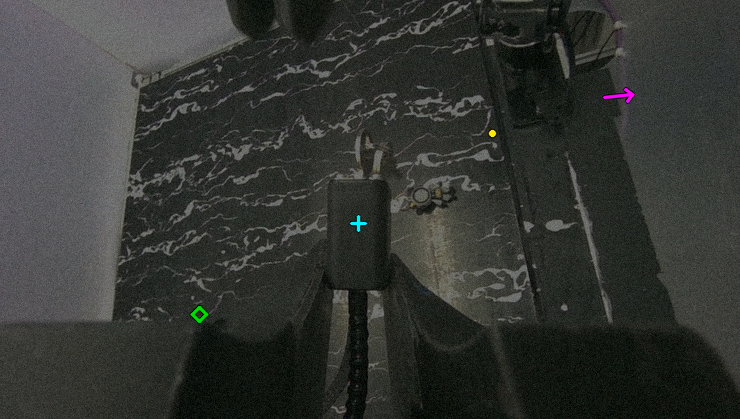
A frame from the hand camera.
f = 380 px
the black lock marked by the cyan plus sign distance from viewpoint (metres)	0.103
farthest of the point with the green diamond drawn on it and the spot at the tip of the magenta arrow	point with the green diamond drawn on it
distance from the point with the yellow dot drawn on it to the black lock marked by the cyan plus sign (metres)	0.428
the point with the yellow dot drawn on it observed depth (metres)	0.483
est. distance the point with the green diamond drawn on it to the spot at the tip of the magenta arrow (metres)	0.665
